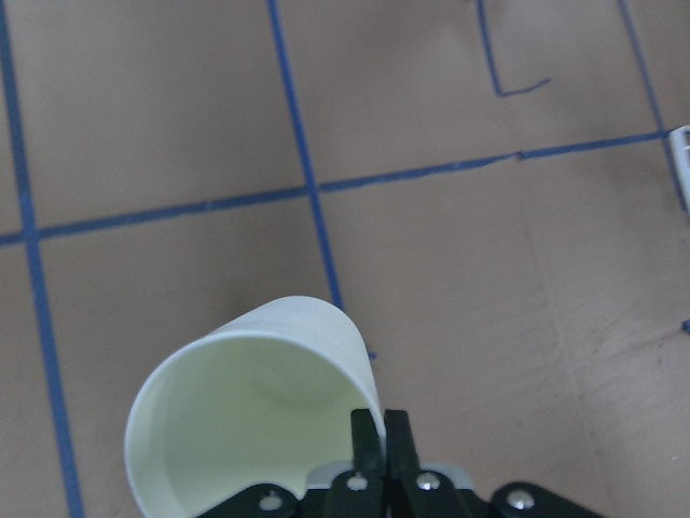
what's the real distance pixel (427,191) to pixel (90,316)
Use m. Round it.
0.34

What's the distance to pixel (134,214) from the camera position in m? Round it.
0.43

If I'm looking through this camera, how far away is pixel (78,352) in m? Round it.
0.40

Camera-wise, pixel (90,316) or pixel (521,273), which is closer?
pixel (90,316)

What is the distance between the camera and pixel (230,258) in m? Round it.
0.45

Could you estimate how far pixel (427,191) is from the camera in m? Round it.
0.53

